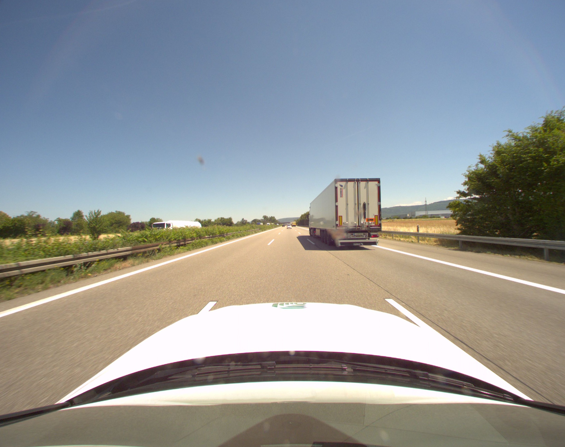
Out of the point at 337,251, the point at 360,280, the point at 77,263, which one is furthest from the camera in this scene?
the point at 337,251

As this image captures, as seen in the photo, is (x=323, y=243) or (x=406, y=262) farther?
(x=323, y=243)

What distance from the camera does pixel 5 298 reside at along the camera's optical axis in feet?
15.2

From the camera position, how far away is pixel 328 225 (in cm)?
1431

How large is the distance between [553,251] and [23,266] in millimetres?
19392

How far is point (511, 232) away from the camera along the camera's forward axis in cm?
1107

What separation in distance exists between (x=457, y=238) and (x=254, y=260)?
11.8 metres

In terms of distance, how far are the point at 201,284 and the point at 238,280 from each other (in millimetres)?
935

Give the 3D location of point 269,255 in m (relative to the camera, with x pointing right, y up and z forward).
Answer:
(-0.82, -1.63, 10.57)

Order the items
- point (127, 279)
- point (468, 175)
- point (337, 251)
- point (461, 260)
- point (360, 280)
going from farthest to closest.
point (468, 175), point (337, 251), point (461, 260), point (127, 279), point (360, 280)

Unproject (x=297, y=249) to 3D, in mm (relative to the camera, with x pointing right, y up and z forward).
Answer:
(639, -1616, 12651)

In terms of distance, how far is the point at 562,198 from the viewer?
919 centimetres

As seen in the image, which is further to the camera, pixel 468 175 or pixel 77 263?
pixel 468 175

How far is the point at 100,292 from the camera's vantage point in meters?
4.97

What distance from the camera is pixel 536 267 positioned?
22.1ft

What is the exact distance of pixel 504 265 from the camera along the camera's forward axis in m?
7.16

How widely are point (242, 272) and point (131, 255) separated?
5.97m

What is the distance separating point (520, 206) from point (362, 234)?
975cm

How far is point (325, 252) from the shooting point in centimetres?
1136

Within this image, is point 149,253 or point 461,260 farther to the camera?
point 149,253

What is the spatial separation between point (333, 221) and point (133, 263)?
10127mm

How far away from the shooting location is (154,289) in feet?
16.7

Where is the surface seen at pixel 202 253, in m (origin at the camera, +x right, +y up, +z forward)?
(-4.64, -1.70, 11.66)
